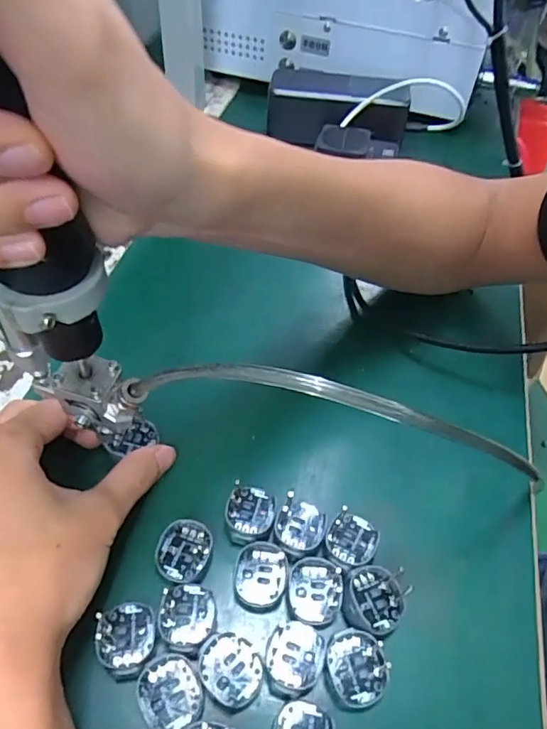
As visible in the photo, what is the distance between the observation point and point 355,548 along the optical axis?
25.8cm

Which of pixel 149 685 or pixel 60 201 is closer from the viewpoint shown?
pixel 60 201

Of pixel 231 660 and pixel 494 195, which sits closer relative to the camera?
pixel 231 660

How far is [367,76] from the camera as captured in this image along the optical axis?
509 mm

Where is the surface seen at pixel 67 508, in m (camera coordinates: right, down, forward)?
(-0.087, 0.061, 0.225)

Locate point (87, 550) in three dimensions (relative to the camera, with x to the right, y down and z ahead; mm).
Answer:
(-75, 75, 215)

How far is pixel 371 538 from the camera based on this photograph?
0.857ft

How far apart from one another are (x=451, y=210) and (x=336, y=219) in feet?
0.296

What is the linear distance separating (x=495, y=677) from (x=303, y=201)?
0.729 ft

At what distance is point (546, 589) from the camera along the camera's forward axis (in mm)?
428

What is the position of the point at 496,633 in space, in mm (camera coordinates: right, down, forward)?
(104, 125, 246)

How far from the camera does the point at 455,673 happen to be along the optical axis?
0.779 ft

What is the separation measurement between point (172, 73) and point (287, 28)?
0.393ft

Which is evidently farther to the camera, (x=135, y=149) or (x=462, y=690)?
(x=462, y=690)

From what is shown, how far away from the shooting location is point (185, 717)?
21.2 centimetres

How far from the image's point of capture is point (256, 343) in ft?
1.217

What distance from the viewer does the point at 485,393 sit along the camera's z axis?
0.334m

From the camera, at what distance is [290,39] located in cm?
52.3

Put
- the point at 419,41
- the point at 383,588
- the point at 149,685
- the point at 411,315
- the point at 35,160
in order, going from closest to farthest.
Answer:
the point at 35,160 → the point at 149,685 → the point at 383,588 → the point at 411,315 → the point at 419,41

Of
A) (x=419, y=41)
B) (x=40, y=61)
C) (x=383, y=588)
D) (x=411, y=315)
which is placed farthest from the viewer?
(x=419, y=41)

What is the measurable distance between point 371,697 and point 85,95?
0.235 m

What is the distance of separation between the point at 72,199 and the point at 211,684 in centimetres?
19.5

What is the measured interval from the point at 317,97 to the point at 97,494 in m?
0.400
